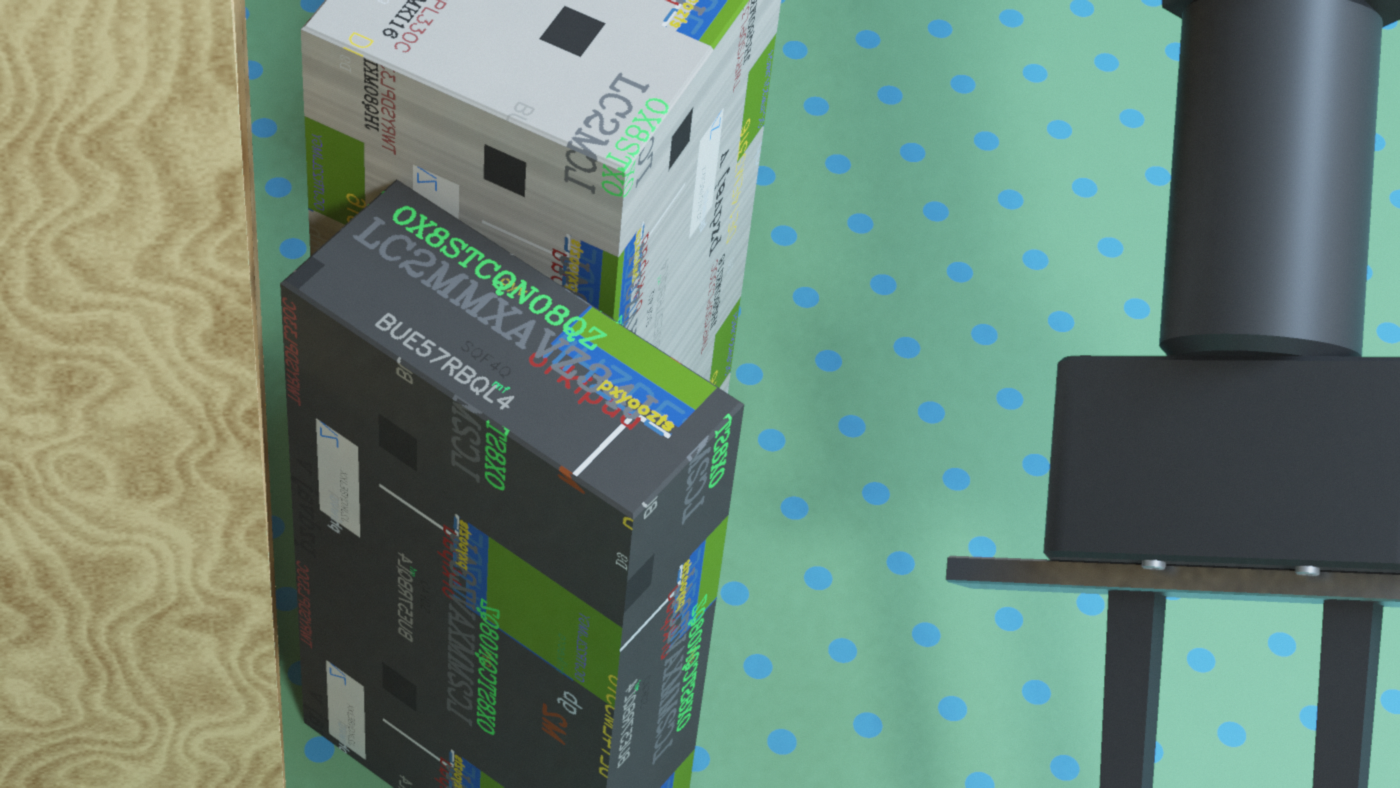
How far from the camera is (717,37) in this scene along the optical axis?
660 millimetres

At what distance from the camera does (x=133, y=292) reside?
0.499 m

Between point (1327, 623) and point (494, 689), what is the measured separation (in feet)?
0.623

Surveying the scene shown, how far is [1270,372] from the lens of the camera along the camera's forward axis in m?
0.660

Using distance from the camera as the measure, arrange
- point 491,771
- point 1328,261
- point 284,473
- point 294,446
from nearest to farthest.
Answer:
point 1328,261
point 294,446
point 491,771
point 284,473

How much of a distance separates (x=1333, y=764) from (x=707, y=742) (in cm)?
20.4

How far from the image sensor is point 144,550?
55.8 centimetres

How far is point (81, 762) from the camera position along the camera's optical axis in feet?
2.014

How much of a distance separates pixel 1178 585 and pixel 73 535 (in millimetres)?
243

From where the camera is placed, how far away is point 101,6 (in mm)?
447

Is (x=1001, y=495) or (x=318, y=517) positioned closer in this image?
(x=318, y=517)

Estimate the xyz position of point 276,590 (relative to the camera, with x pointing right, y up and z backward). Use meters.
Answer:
(-0.111, -0.052, -0.825)

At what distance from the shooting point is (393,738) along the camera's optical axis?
0.772 metres

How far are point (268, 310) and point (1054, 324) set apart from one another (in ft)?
0.732

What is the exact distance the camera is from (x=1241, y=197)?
0.661 metres

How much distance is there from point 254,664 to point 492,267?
0.112 metres

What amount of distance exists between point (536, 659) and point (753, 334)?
213 mm

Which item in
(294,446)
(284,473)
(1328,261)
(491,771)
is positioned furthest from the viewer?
(284,473)

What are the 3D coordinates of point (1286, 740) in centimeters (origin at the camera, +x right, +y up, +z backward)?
(15.3, -9.1, -82.0)

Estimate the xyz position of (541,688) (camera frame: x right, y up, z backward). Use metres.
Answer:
(-0.035, -0.066, -0.702)

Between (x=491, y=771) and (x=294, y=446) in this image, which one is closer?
(x=294, y=446)

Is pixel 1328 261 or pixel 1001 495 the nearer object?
pixel 1328 261

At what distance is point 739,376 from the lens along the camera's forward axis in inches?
34.58
